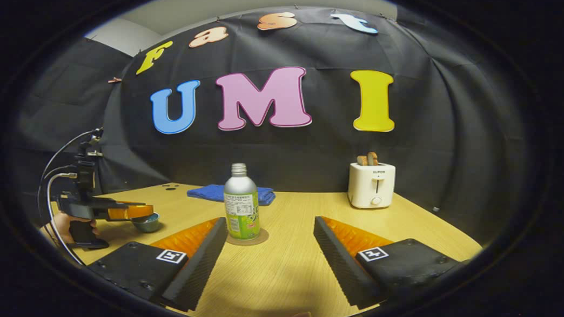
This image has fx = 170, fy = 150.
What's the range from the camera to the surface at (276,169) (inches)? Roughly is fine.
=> about 25 in
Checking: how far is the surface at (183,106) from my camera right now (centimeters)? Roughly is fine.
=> about 63 cm
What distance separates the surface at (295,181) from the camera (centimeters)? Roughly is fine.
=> about 65 cm
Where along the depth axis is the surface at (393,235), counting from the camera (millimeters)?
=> about 245 mm
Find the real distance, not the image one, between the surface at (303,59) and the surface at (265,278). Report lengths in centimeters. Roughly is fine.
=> about 75 cm
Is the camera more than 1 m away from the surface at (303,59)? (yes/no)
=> no
